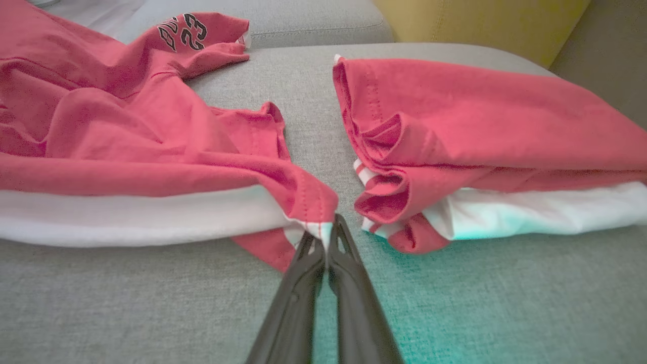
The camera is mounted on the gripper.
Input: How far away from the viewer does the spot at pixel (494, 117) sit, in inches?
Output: 5.3 inches
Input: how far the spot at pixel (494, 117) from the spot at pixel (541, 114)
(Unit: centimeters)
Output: 3.7 centimeters
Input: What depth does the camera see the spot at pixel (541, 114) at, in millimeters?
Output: 143 millimeters
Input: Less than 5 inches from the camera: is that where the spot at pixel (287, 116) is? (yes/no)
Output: No
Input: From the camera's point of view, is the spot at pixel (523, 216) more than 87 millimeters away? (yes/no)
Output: Yes
